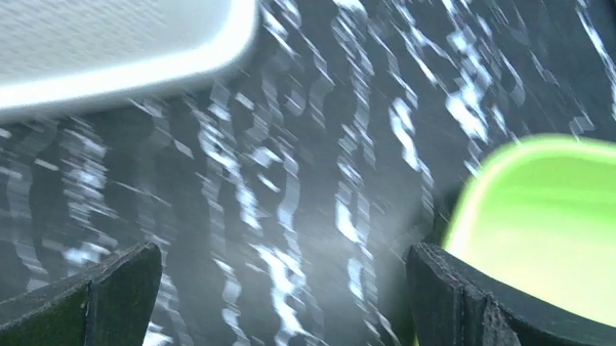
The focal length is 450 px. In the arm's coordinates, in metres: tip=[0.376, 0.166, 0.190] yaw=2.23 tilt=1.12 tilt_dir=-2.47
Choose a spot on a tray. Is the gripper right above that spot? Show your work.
Tray: at (612, 214)
Going straight down, the gripper lands at: (297, 284)
Offset right in the image ≈ 0.234 m
Offset up in the image ≈ 0.047 m
Image right, in the arm's axes = (cos(yaw), sin(yaw)) = (cos(2.23), sin(2.23)) = (-0.612, 0.790)
Image up, in the arm's axes = (-sin(yaw), cos(yaw)) = (-0.790, -0.612)
Move = offset right × image right + offset up × image up = 0.234 × (-0.612, 0.790) + 0.047 × (-0.790, -0.612) = (-0.180, 0.156) m
Target = tip + move = (0.376, 0.166) + (-0.180, 0.156) = (0.196, 0.322) m
Distance to move = √((-0.180)² + 0.156²) = 0.238 m
Lined up (within 0.02 m)? 0.238 ≥ 0.02, so no
